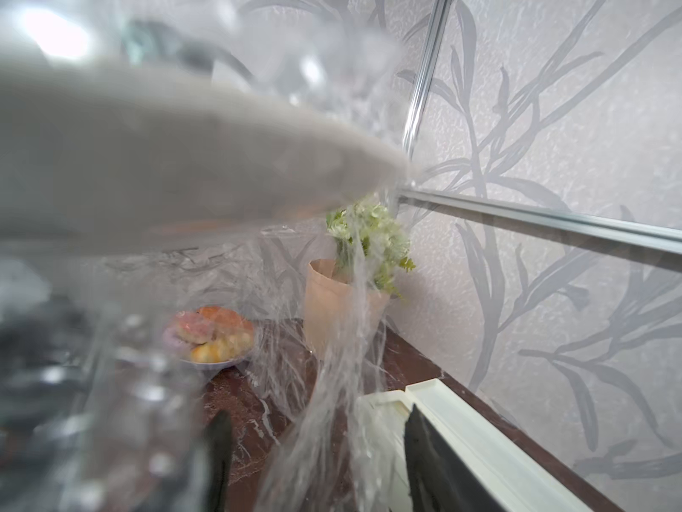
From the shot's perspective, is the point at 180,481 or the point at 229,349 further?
the point at 229,349

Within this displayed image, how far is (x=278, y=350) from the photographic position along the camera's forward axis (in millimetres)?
628

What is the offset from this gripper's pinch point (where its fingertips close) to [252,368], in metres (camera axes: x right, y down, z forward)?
(-0.168, 0.154, 0.453)

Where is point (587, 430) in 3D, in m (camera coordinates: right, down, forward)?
(0.424, 0.283, 0.537)

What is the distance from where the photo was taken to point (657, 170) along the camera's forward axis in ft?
1.625

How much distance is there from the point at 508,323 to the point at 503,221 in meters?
0.208

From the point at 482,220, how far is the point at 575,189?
175mm

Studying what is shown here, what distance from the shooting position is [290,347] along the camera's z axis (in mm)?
656

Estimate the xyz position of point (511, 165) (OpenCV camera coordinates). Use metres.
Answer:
(0.371, -0.185, 0.669)

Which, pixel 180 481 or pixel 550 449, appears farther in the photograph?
pixel 550 449

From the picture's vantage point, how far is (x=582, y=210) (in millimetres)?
566

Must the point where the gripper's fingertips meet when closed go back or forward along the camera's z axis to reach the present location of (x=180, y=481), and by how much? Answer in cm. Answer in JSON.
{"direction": "back", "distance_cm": 2.7}

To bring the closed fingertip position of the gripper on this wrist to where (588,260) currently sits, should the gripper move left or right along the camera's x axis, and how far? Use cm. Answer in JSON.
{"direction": "right", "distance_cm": 44.6}

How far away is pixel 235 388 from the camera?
1.596ft

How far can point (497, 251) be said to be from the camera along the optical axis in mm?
679

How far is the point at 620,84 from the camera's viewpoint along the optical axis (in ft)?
1.758

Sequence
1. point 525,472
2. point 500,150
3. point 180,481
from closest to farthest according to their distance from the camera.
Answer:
point 180,481
point 525,472
point 500,150

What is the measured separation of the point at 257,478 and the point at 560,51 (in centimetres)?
87.0

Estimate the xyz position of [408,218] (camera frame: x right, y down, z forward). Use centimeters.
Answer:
(19.9, -10.6, 89.8)

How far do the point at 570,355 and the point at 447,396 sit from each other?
0.873 feet

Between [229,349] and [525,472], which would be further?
[229,349]

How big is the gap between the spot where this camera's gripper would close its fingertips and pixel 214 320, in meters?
0.547

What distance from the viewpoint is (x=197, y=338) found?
512 millimetres

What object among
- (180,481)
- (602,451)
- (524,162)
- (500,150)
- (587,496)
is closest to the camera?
(180,481)

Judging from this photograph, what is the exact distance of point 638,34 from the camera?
1.716ft

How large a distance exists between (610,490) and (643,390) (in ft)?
0.538

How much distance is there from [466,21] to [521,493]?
3.064ft
